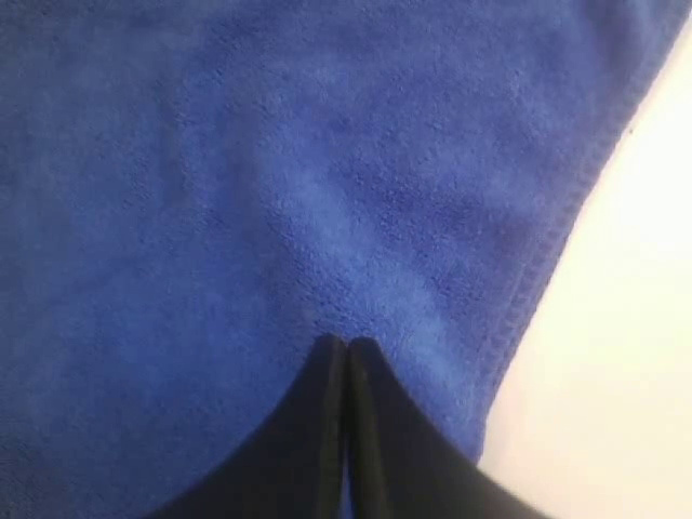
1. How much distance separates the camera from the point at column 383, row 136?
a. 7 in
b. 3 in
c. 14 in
a
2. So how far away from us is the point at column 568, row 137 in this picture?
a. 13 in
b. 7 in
b
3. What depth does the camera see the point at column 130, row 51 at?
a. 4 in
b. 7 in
b
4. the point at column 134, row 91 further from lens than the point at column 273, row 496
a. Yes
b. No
a
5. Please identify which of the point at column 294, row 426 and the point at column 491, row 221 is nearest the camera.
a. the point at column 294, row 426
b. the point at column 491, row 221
a
